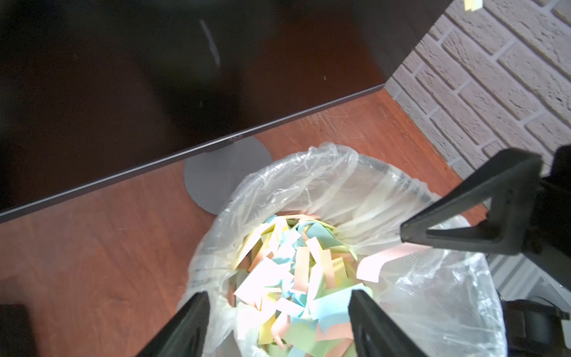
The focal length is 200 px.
What's the left-right separation from the fingertips to the pink note near x=302, y=258?
1. left by 0.027 metres
2. right by 0.027 metres
-> 2.
If we only count the gripper's forward direction, how far is the pink note near x=302, y=258 from the fingertips?
1. 0.068 metres
2. 0.131 metres
3. 0.019 metres
4. 0.036 metres
-> 2.
